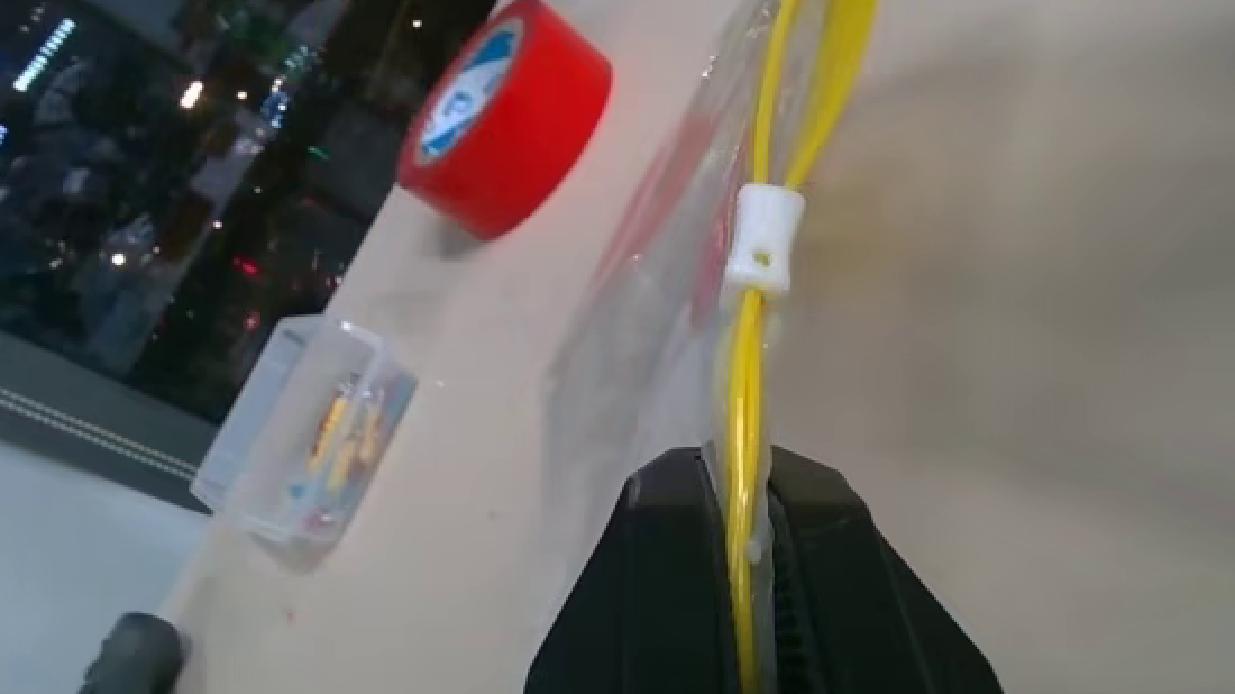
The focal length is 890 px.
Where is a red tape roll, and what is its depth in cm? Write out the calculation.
Pixel: (510, 115)
Edge pixels: (440, 210), (573, 33)
Span in the image = √((573 − 440)² + (210 − 33)²) = 221 px
Real span ≈ 9.9 cm
Depth = focal length × real span / span in the image = 890 × 9.9 / 221 = 39.9 cm
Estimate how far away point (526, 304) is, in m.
0.357
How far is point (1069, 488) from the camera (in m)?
0.150
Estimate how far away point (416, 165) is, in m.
0.410
